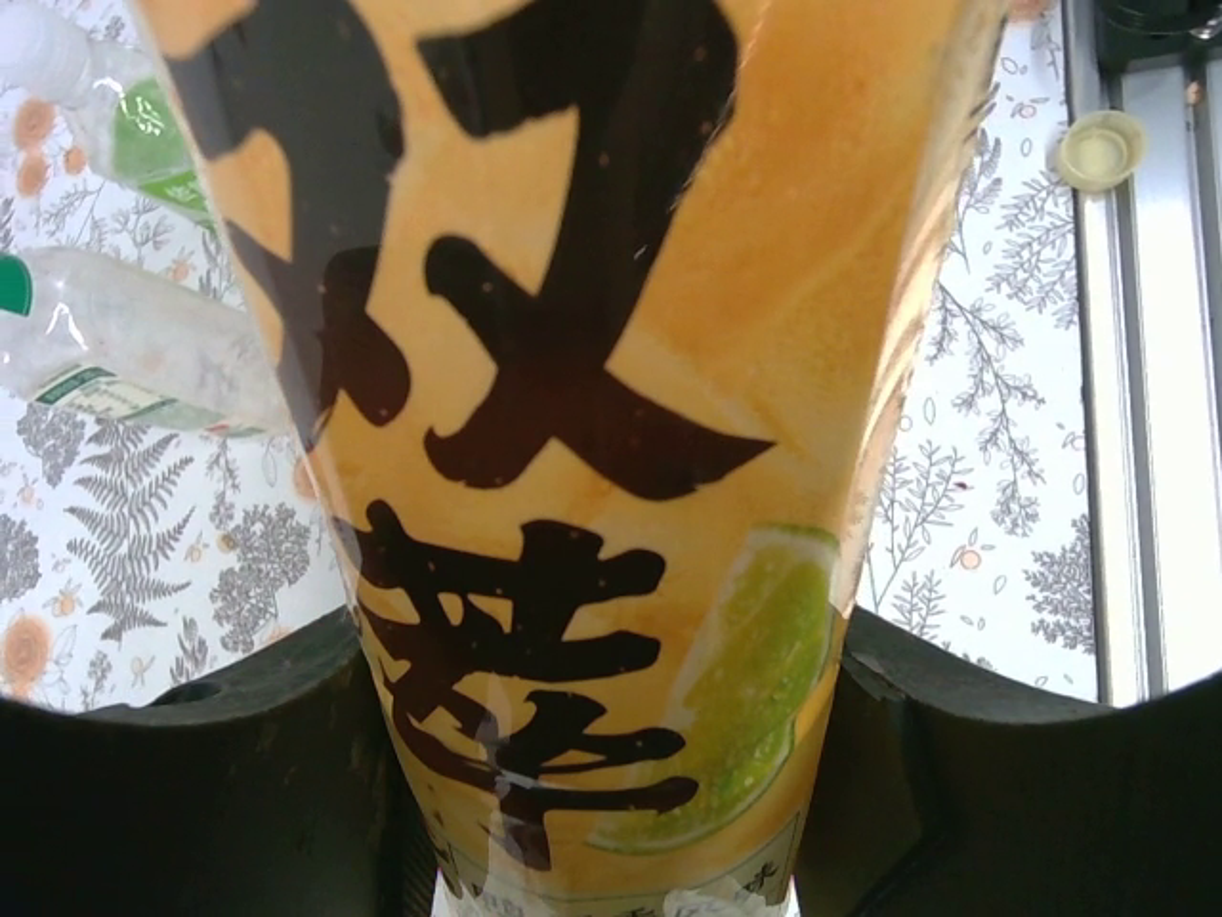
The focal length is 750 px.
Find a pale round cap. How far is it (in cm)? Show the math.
Position in the image: (1102, 148)
Opposite edges: (1078, 189), (1122, 111)
Size in the image = √((1122 - 1078)² + (189 - 111)²) = 90 px
True size ≈ 3.8 cm
Distance = focal length · true size / size in the image = 750 · 3.8 / 90 = 31.7 cm
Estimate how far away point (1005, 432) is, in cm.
31.0
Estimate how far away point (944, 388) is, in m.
0.320
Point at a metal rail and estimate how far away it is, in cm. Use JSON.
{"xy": [1146, 478], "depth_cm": 29.4}
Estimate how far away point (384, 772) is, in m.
0.091
